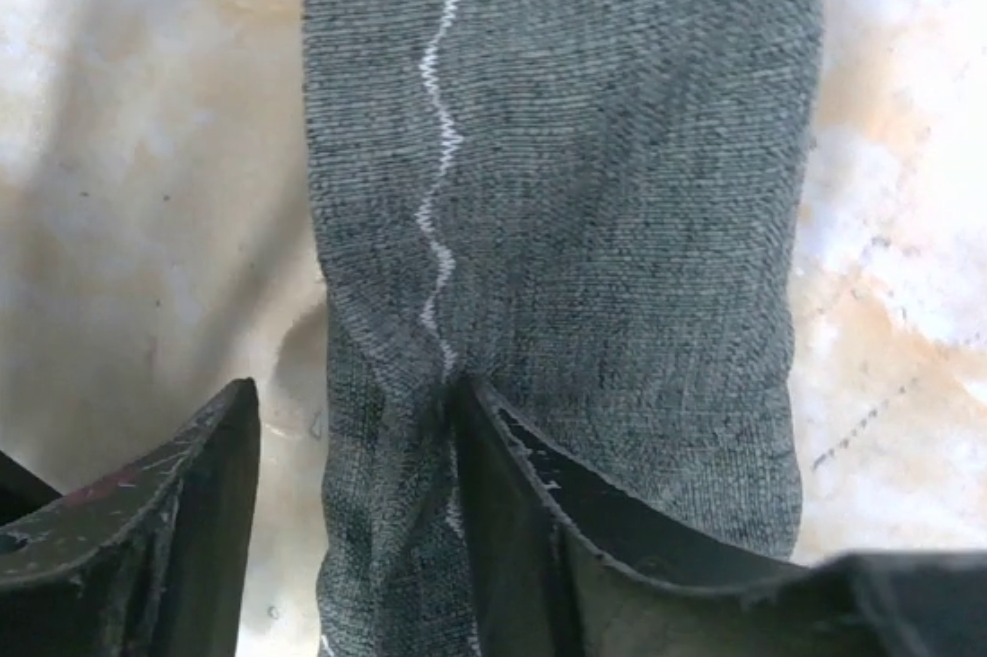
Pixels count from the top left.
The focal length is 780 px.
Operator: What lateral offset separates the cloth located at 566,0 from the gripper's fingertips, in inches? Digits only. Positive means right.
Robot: 1.4
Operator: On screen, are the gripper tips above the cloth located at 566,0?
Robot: no
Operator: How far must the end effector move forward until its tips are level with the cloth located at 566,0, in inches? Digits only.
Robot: 1.6
